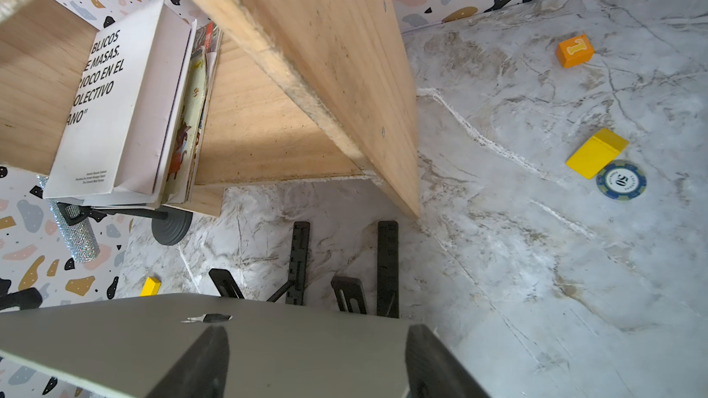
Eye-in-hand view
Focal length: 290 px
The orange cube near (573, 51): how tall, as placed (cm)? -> 2.0 cm
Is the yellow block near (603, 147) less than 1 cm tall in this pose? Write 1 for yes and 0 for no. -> 0
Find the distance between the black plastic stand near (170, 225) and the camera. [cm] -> 63.0 cm
